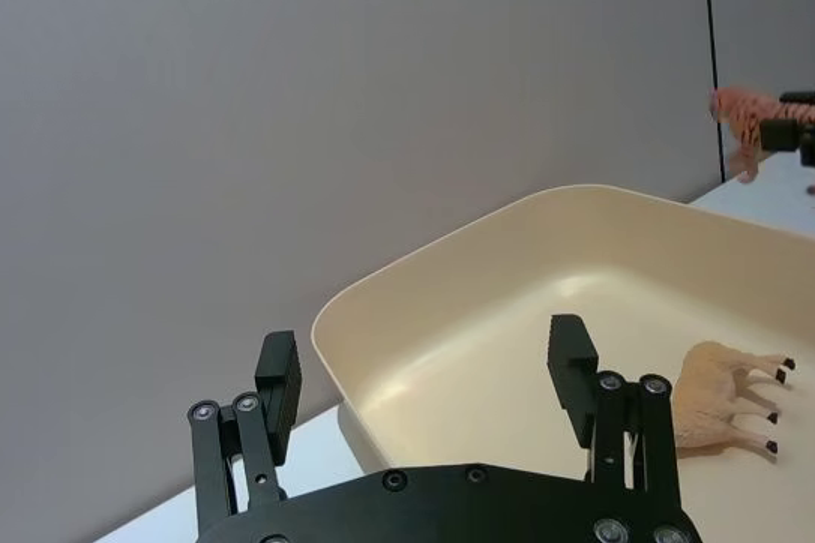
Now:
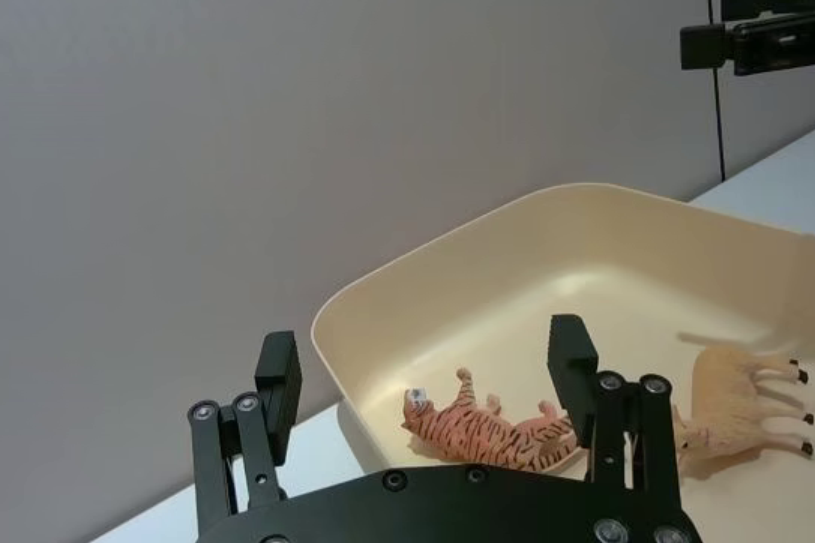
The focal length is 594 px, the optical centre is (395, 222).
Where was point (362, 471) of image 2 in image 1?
[362, 471]
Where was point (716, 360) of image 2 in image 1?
[715, 361]
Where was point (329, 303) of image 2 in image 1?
[330, 304]
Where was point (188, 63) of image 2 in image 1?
[190, 66]
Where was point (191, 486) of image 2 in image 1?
[192, 486]
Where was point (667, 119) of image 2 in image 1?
[667, 120]
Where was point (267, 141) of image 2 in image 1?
[269, 143]
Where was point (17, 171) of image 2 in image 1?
[20, 173]
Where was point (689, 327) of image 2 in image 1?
[689, 328]
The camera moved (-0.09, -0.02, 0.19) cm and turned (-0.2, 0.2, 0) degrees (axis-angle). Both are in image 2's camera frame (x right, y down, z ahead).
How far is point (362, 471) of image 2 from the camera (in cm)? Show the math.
In image 1: (362, 471)
Lens distortion: small
Corrected for the turn = (362, 471) rotated by (0.2, -0.2, 0) degrees = (360, 469)
Shift in x = 360 − 362 = -2 px, too small to triangulate
Depth ≈ 36.8 cm
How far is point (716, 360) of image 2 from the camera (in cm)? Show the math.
In image 1: (715, 361)
Lens distortion: small
Corrected for the turn = (715, 361) rotated by (0.2, -0.2, 0) degrees = (712, 359)
Shift in x = 712 − 716 = -4 px, too small to triangulate
Depth ≈ 32.1 cm
